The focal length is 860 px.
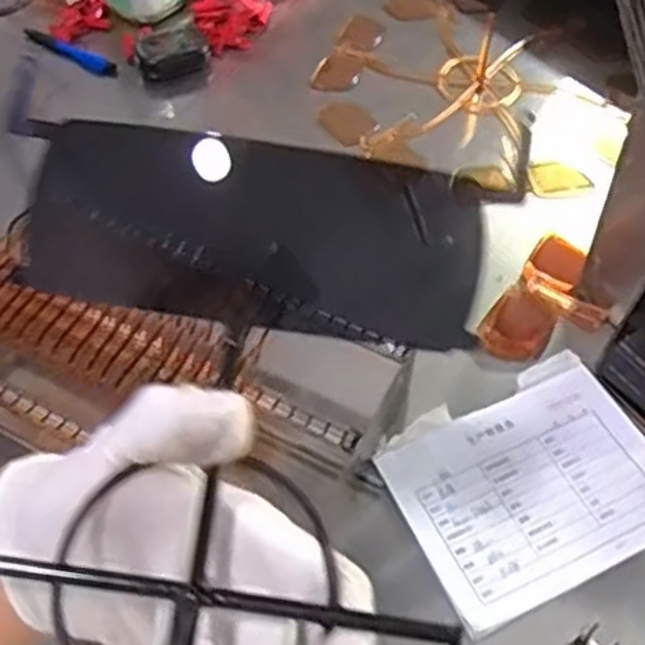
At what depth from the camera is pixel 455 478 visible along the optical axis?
1.943 ft

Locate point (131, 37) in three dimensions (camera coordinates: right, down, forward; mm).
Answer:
(-200, -299, 874)

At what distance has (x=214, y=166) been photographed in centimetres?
37.8

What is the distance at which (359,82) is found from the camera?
0.860 m

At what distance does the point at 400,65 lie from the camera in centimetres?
89.9

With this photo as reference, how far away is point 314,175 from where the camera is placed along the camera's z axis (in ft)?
2.235

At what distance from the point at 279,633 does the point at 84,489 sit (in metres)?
0.080

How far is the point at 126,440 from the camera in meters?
0.274

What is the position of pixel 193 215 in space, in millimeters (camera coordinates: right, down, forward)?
(-102, -86, 677)

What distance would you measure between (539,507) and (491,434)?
5.8cm

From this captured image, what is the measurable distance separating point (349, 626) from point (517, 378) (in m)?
0.391

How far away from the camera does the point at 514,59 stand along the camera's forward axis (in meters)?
0.865

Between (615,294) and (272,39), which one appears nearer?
(615,294)

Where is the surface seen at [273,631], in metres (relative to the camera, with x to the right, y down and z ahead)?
(-0.016, 0.100, 0.300)

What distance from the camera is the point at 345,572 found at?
0.287 meters

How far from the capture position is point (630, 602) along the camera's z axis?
21.75 inches

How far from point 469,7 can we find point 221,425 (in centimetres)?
79.1

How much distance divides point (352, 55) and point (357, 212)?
10.37 inches
